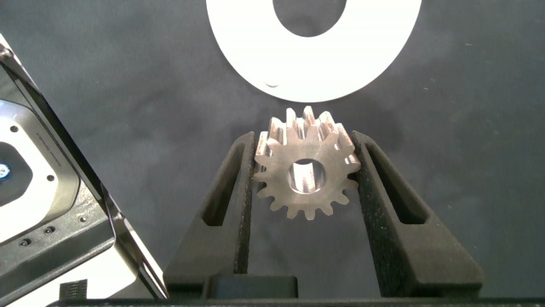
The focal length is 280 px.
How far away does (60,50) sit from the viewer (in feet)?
0.71

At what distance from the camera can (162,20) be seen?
201 millimetres

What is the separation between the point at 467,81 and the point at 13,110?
1.390 feet

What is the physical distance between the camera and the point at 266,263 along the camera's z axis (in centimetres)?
25.8

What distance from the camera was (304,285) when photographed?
0.26 m

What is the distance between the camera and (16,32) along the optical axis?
21.8 centimetres

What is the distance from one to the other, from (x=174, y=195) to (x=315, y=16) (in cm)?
18.5

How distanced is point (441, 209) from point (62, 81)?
32.6cm

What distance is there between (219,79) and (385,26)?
12.1cm

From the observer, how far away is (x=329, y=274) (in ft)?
0.83

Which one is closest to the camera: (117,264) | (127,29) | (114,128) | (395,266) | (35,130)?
(395,266)

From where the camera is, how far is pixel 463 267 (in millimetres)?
65

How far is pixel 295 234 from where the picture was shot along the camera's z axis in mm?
244

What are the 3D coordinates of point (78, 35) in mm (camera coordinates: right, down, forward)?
(-153, -92, 212)

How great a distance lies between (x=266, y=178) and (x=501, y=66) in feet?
0.61

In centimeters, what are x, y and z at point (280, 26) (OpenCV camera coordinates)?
(0.3, -8.6, 18.6)

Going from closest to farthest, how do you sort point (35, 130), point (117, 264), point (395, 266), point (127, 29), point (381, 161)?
point (395, 266), point (381, 161), point (127, 29), point (35, 130), point (117, 264)

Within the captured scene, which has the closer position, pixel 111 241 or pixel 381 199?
pixel 381 199

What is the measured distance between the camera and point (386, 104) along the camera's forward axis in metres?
0.20

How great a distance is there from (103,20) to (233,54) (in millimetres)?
105

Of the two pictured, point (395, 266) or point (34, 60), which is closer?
point (395, 266)

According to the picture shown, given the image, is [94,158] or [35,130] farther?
[35,130]

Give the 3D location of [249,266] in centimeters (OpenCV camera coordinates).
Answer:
(-2.5, 10.6, 26.1)
